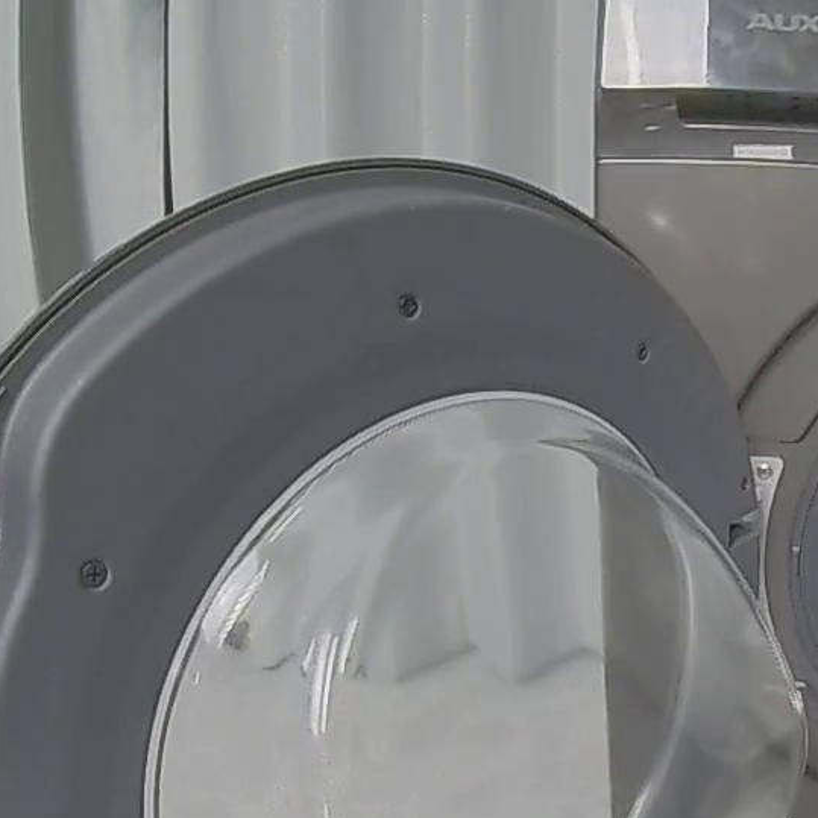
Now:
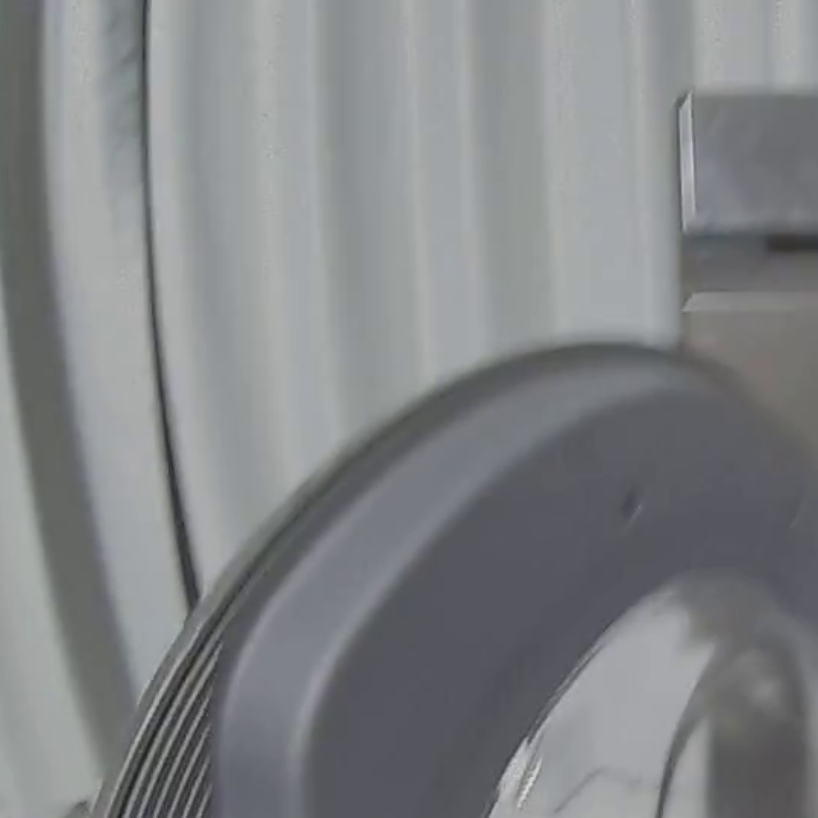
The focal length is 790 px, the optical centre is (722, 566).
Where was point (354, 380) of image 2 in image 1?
hidden
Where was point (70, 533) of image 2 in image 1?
hidden
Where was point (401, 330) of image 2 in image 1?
hidden
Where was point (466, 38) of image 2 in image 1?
out of view
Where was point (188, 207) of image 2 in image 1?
[204, 80]
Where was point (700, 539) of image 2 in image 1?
[502, 357]
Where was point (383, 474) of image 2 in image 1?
[156, 259]
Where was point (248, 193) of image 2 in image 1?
[261, 67]
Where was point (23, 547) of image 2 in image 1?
hidden
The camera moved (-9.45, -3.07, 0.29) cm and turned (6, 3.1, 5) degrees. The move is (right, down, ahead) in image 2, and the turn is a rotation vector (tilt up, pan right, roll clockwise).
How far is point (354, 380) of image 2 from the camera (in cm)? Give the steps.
Same point in image 1: hidden, so can't triangulate
Depth by eye ≈ 96.7 cm
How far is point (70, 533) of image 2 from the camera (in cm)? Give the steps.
Same point in image 1: hidden, so can't triangulate
Depth by eye ≈ 91.4 cm
